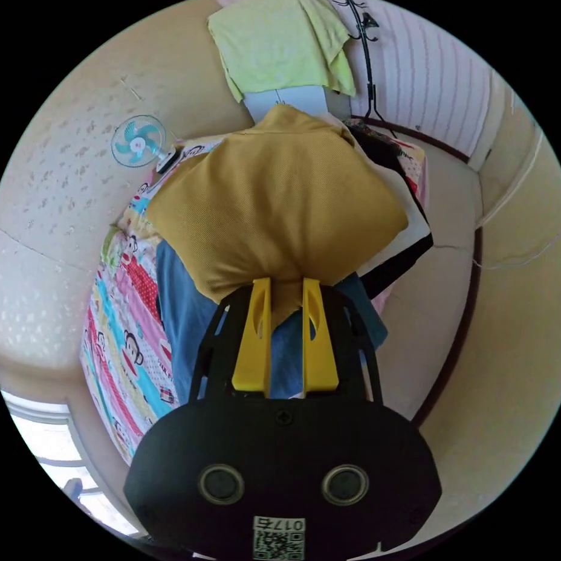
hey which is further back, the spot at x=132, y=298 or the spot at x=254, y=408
The spot at x=132, y=298
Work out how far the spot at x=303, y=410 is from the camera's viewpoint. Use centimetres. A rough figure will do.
Around 4 centimetres
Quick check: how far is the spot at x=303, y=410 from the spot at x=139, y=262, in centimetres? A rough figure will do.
Around 86 centimetres
